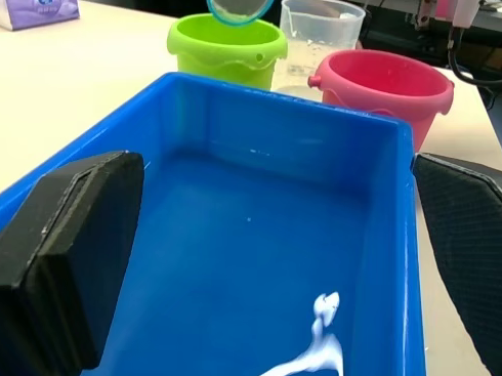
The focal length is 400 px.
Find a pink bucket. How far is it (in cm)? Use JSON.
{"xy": [411, 98], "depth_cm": 30.1}
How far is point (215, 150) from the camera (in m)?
0.336
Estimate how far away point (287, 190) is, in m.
0.321
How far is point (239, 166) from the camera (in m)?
0.337
